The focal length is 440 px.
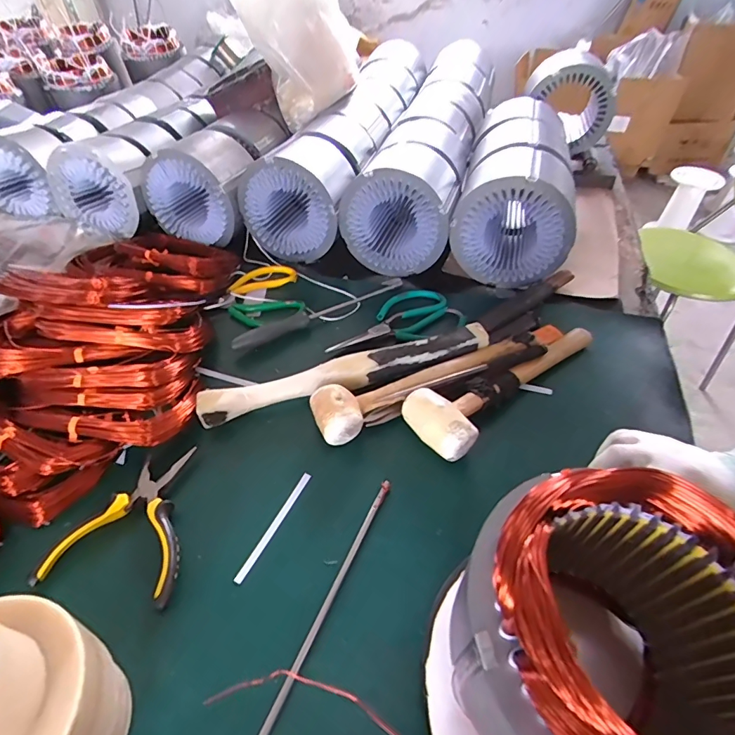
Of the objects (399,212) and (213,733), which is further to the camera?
(399,212)

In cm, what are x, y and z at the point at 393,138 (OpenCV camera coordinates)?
(4.6, -40.2, 77.4)

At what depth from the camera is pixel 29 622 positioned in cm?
25.1

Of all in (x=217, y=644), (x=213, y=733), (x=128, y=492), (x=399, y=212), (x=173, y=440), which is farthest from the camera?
(x=399, y=212)

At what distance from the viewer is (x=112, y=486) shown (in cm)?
42.1

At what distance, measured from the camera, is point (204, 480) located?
0.426 m

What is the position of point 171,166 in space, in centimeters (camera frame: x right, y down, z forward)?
(-29.2, -29.9, 65.4)

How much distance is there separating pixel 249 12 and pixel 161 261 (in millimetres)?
481

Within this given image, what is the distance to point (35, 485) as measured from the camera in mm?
415

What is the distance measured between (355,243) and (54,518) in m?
0.496

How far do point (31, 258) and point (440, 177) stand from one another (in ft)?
2.099

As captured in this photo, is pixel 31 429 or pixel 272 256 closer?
pixel 31 429

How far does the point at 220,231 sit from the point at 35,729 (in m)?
0.625

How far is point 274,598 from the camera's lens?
1.180 ft

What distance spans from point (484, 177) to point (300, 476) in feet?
1.664

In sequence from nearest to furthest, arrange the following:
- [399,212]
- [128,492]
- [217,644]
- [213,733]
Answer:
1. [213,733]
2. [217,644]
3. [128,492]
4. [399,212]

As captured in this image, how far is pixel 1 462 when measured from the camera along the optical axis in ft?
1.384

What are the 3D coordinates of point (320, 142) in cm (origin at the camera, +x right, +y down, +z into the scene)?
(-7.3, -34.7, 67.9)

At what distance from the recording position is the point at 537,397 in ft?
1.610

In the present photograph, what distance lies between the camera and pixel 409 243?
2.095 feet

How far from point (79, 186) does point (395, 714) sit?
814mm

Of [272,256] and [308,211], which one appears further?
[272,256]

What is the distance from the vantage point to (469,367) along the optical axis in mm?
483
